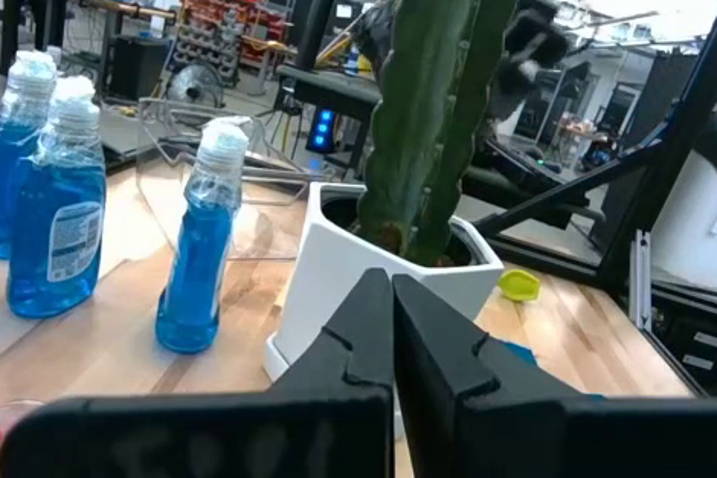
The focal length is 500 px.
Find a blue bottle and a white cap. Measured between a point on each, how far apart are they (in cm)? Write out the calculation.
Blue bottle: pixel (52, 277), depth ≈ 35.2 cm
White cap: pixel (221, 148), depth ≈ 32.2 cm
Offset across the image ≈ 15.7 cm
Depth offset = 35.2 - 32.2 = 3.0 cm
Straight-line distance = √(offset across the image² + depth offset²) = √(15.7² + 3.0²) = 16.0 cm
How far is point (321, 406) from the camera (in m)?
0.036
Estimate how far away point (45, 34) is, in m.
3.706
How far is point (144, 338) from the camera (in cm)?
37.3
